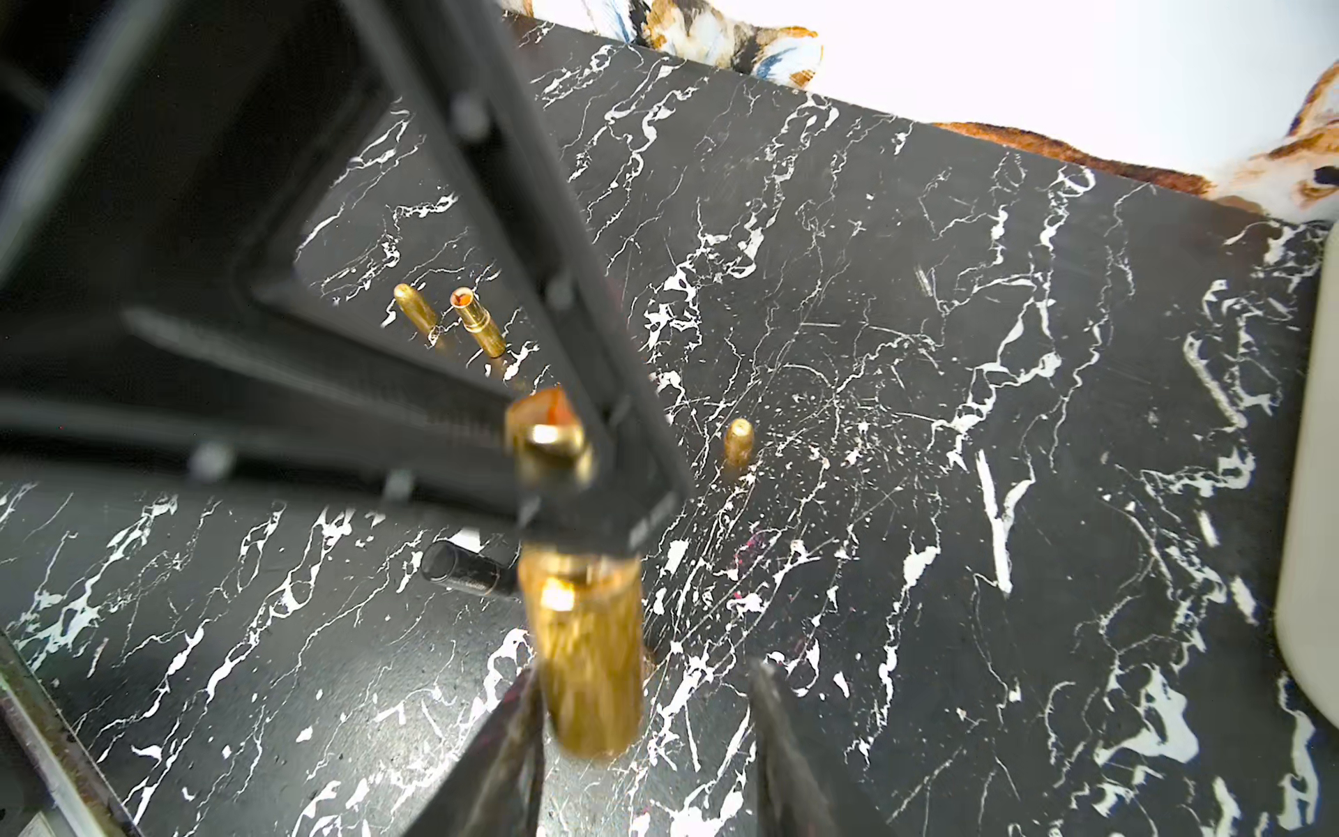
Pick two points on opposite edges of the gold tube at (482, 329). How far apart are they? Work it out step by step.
True size ≈ 5.5 cm
Opposite edges: (456, 290), (500, 355)
Size in the image = √((500 - 456)² + (355 - 290)²) = 78 px
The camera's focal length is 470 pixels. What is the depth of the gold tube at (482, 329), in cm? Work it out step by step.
Depth = focal length × true size / size in the image = 470 × 5.5 / 78 = 33.1 cm
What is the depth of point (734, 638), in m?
0.27
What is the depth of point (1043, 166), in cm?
37.8
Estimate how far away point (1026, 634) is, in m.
0.26
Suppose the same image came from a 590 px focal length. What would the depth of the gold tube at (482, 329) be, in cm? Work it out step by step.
Depth = focal length × true size / size in the image = 590 × 5.5 / 78 = 41.6 cm
